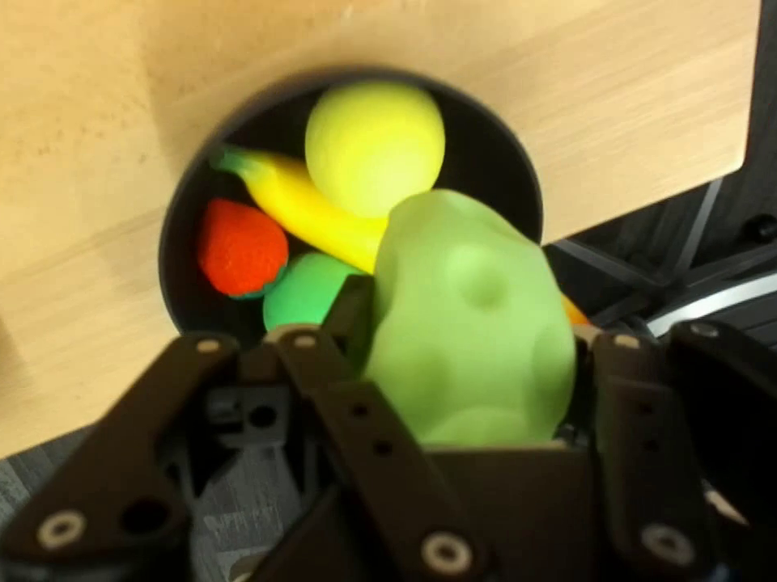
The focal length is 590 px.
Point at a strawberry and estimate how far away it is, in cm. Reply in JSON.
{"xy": [242, 246], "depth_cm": 30.1}
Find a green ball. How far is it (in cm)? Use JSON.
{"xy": [311, 292], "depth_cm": 29.7}
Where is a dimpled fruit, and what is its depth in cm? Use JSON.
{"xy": [473, 323], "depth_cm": 13.4}
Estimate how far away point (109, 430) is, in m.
0.100
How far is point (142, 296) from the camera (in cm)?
34.3
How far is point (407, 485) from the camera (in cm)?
8.1
